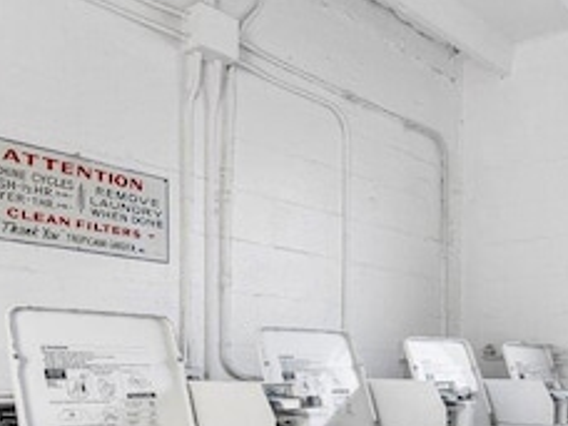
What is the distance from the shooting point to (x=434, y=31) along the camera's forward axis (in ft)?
11.6

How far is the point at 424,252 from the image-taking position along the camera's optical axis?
3.69 meters

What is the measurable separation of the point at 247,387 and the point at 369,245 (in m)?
1.55

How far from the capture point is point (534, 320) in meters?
3.54

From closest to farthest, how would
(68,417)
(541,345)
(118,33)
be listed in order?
1. (68,417)
2. (118,33)
3. (541,345)

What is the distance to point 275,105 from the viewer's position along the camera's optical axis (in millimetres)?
3077

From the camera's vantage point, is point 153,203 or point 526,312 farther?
point 526,312

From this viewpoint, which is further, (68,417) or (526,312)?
(526,312)

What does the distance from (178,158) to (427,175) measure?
57.5 inches

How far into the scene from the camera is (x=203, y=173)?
281cm

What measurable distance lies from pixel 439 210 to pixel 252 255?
50.2 inches

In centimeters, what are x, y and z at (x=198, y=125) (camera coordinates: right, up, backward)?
(-27, 29, -279)

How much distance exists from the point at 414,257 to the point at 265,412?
74.2 inches

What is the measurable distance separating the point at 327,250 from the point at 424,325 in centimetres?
76

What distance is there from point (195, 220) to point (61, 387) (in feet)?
3.01

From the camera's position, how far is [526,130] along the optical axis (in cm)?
374

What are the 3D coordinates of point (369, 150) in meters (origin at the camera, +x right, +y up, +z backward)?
(0.40, 0.27, -3.47)

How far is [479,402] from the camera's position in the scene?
2746mm

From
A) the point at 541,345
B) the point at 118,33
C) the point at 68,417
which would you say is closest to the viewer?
the point at 68,417

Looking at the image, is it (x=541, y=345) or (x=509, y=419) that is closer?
(x=509, y=419)

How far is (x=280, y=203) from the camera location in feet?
9.99

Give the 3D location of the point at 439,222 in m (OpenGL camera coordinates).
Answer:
(0.79, -0.05, -3.80)

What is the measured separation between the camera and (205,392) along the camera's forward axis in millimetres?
2099
